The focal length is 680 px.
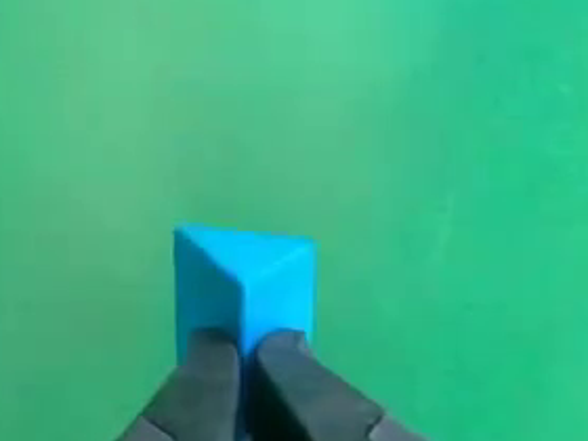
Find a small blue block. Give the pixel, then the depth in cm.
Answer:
(242,282), 10.1 cm

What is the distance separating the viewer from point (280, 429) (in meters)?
0.08

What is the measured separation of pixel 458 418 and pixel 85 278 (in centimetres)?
8.7

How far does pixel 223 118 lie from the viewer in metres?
0.16

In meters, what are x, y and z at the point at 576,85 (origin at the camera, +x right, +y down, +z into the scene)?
(0.062, -0.030, 0.166)

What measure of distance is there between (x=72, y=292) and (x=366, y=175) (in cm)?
7.1

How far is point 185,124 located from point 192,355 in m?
0.08

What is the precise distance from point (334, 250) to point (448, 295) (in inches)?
1.04

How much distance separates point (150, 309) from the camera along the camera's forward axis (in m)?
0.15

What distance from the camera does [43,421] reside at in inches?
5.67

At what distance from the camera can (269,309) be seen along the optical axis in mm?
104

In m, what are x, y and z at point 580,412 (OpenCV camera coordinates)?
(0.060, 0.041, 0.156)

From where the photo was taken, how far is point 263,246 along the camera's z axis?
0.369 feet

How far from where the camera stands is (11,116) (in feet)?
0.50

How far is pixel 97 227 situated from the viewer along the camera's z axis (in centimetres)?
15.1
